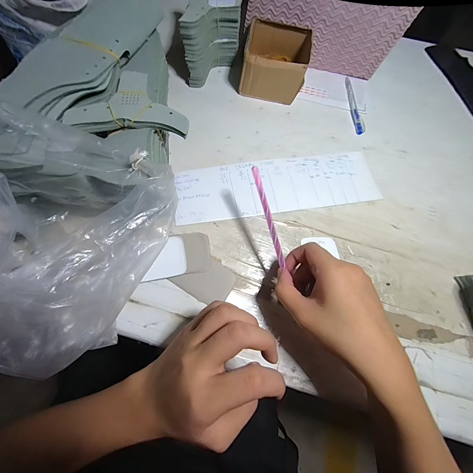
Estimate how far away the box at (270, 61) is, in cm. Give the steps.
Edges: (285, 24), (269, 102)
Actual size ≈ 14.1 cm
Size in the image = √((285 − 269)² + (102 − 24)²) = 80 px
Focal length ≈ 250 px
Distance from the camera = focal length × actual size ÷ size in the image = 250 × 14.1 ÷ 80 = 44.1 cm
